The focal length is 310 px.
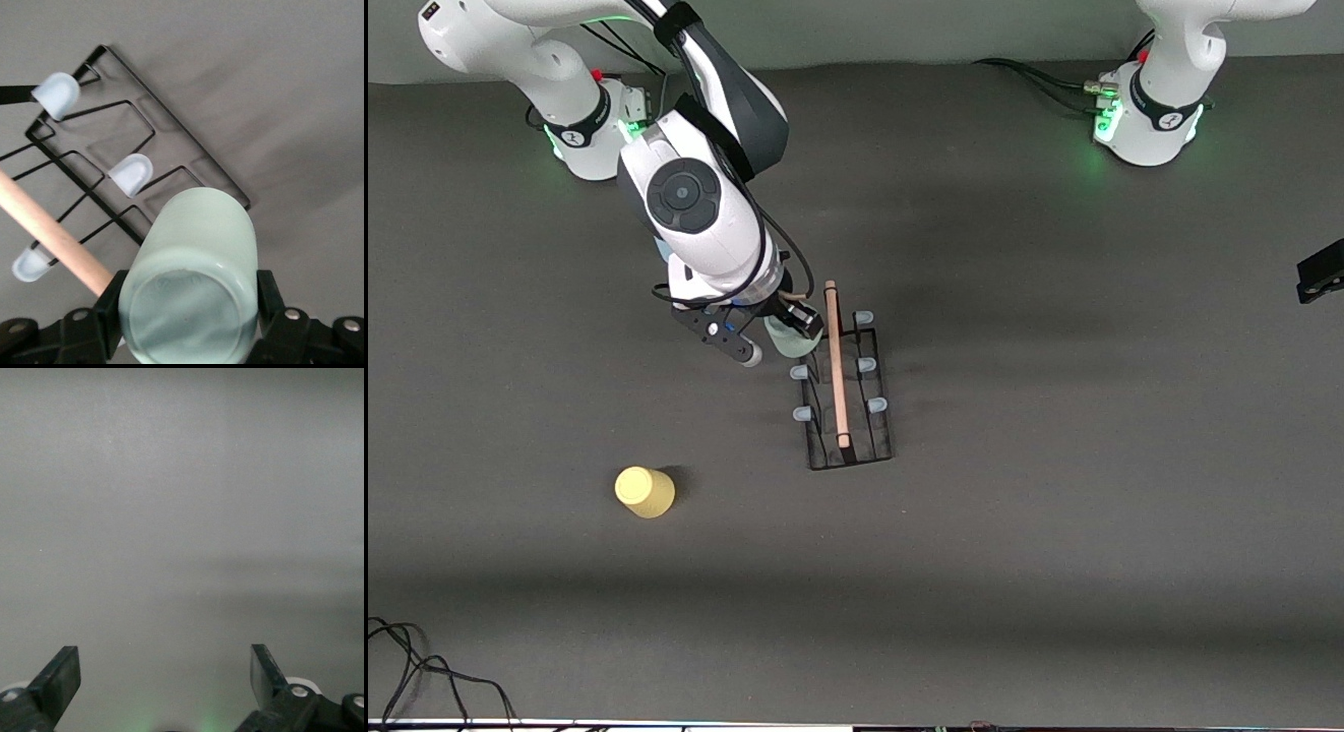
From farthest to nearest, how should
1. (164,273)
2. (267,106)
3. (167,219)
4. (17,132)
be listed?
(17,132) → (267,106) → (167,219) → (164,273)

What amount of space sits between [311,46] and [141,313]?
287mm

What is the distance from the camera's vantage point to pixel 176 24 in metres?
0.301

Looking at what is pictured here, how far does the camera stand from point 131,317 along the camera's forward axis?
12.4cm

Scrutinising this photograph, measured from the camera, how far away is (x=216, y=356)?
12.4 centimetres

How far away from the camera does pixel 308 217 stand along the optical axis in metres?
0.342

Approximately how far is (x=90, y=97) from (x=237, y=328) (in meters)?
0.283

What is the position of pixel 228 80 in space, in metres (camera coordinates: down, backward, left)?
(-0.103, -0.310, -0.047)

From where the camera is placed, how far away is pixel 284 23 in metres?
0.287

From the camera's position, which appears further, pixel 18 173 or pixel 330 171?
pixel 18 173

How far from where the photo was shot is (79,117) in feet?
1.115

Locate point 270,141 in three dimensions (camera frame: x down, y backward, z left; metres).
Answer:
(-0.043, -0.322, -0.094)

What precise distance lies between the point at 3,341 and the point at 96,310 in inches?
1.21

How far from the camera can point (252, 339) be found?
12.4cm

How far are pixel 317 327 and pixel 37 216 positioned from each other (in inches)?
5.75

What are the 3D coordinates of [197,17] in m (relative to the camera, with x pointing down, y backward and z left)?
(-0.160, -0.296, -0.016)

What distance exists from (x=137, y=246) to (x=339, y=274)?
0.245 m

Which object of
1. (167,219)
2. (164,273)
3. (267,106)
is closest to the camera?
(164,273)

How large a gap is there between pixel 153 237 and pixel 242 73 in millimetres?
221

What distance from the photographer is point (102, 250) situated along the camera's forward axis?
384 millimetres

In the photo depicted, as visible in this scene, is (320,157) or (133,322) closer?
(133,322)

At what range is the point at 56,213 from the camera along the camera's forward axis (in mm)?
377

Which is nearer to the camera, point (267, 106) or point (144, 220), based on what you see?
point (267, 106)
